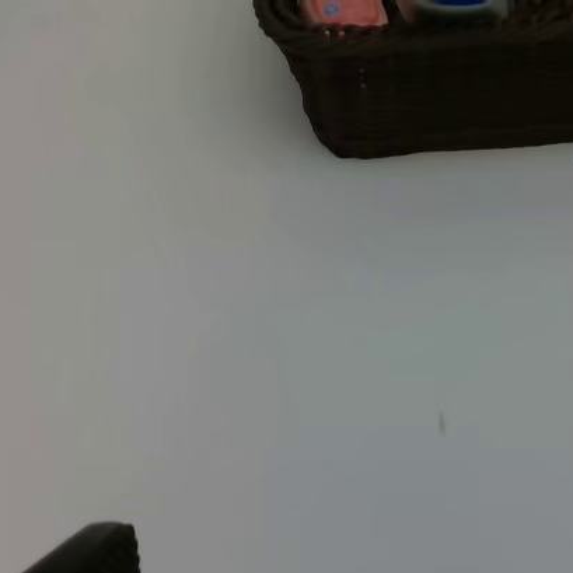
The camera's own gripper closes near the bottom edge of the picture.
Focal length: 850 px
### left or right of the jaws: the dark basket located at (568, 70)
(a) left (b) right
b

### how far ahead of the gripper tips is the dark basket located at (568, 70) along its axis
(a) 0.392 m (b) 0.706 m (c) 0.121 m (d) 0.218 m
a

